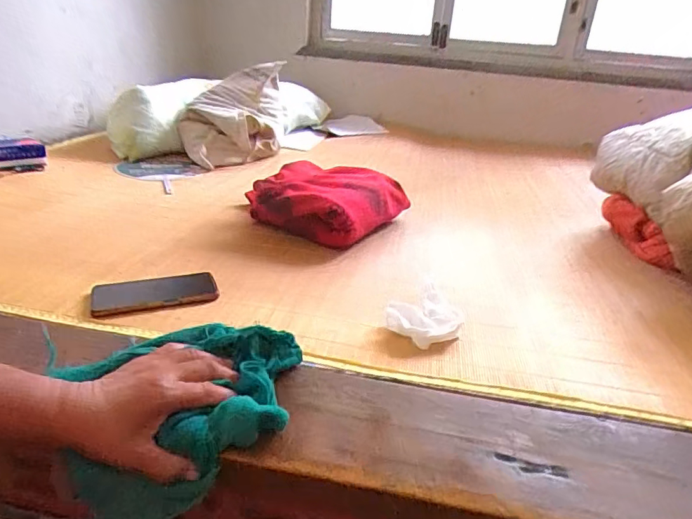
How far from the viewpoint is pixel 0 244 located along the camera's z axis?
825 mm

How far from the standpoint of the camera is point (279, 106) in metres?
1.734

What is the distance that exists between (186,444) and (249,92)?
147.3cm

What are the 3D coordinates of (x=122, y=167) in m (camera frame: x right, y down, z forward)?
(-0.621, -0.257, 1.322)

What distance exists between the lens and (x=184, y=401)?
15.48 inches

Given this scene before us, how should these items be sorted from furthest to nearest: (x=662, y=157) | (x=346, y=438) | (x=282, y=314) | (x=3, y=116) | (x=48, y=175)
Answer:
(x=3, y=116), (x=48, y=175), (x=662, y=157), (x=282, y=314), (x=346, y=438)

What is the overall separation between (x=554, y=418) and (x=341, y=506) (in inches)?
8.70

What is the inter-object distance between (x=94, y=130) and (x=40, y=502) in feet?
4.107

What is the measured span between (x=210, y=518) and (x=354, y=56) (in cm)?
203.5

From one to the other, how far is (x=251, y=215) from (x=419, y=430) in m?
0.658

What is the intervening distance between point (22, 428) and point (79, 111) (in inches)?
55.17

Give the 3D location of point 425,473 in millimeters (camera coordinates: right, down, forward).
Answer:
(65, 177, 393)

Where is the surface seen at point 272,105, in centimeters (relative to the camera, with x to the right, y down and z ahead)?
(-26.4, -55.7, 170.9)

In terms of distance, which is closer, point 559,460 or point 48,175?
point 559,460

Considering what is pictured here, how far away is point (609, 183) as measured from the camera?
110.3 cm

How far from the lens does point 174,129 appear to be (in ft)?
4.621

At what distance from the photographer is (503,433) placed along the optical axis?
0.438 m

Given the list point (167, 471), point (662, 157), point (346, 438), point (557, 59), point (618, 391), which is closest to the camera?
point (167, 471)

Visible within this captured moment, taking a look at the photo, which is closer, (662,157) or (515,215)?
(662,157)

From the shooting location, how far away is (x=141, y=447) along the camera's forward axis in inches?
14.81

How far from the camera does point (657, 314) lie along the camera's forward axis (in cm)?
72.2

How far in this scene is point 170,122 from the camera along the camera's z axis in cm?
145.5

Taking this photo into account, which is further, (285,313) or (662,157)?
(662,157)
